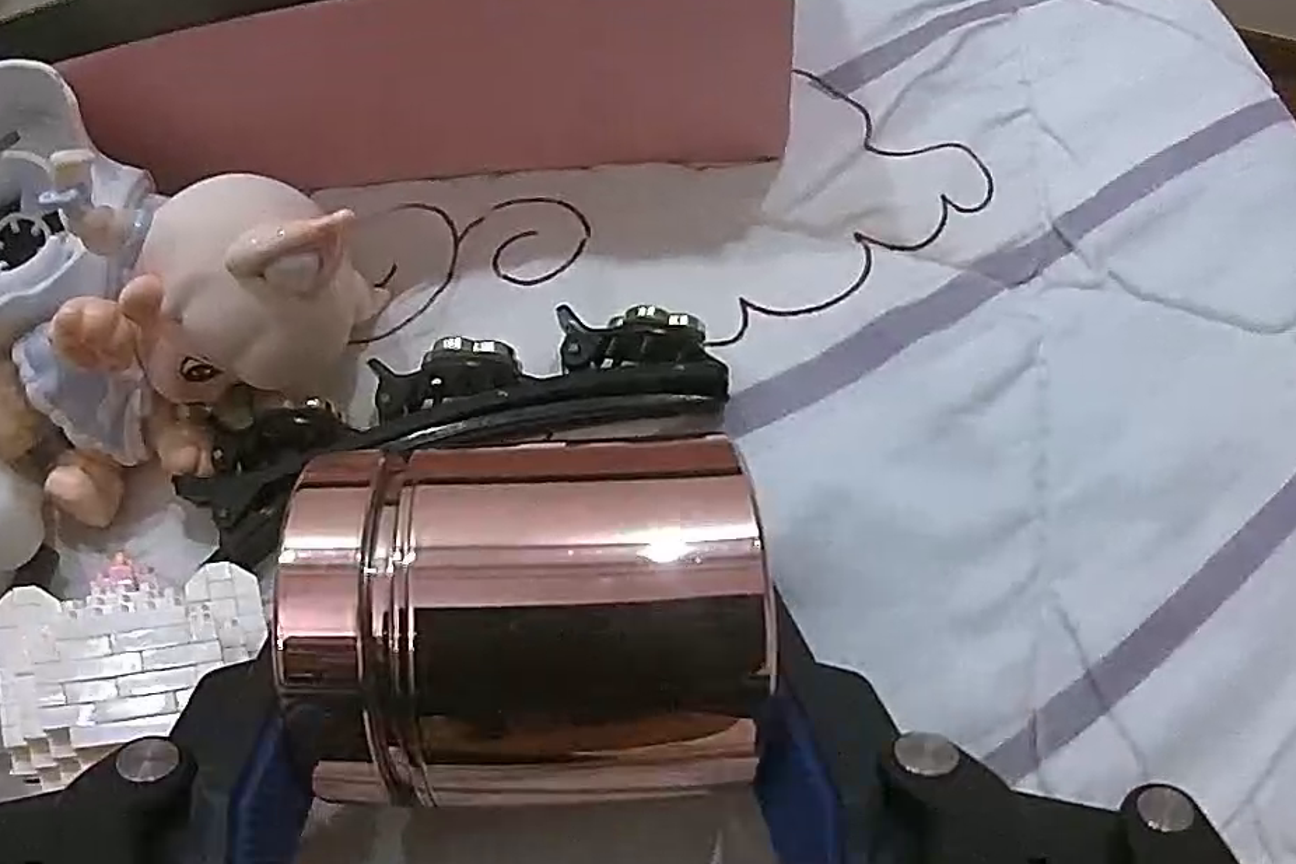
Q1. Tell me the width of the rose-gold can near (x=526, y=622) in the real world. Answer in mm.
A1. Approx. 54 mm

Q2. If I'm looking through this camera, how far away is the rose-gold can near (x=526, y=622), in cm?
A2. Approx. 8.8 cm

